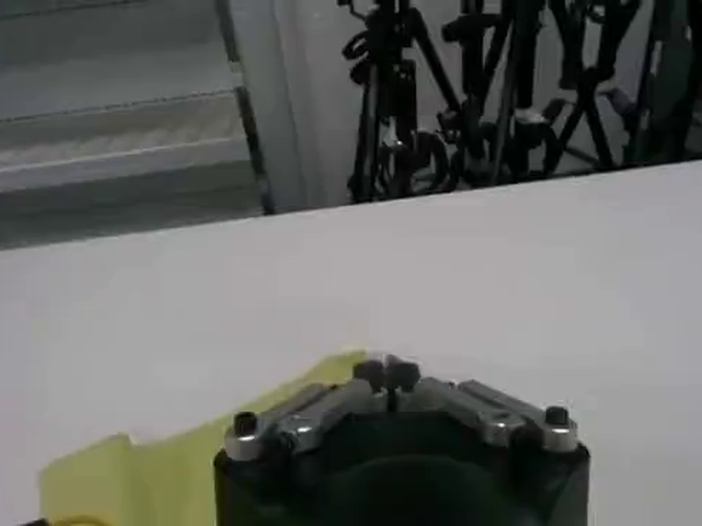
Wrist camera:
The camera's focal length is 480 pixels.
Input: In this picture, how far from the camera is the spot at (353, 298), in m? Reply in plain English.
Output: The depth of the spot at (353, 298) is 0.279 meters.
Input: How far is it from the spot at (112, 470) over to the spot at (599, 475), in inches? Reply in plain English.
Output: The spot at (112, 470) and the spot at (599, 475) sit about 7.4 inches from each other.
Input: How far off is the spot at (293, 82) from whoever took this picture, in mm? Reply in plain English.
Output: Measured from the camera, the spot at (293, 82) is 1271 millimeters away.
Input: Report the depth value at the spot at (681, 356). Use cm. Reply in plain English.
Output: The depth of the spot at (681, 356) is 20.8 centimeters.
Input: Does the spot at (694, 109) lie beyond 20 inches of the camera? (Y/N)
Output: Y
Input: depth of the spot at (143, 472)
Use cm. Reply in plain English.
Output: Measured from the camera, the spot at (143, 472) is 19.4 centimeters away.
